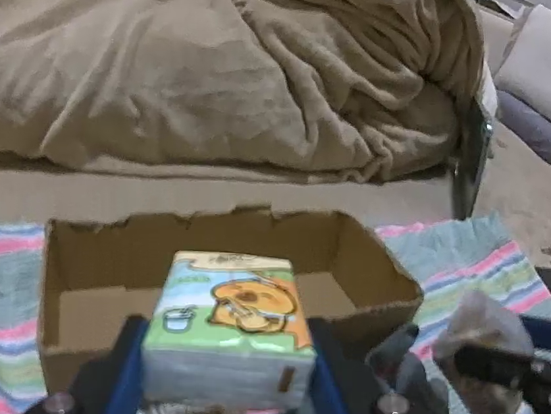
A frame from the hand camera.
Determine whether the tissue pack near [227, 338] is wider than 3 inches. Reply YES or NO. NO
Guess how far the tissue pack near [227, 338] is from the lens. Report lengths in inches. 3.9 inches
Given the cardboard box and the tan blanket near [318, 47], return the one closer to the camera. the cardboard box
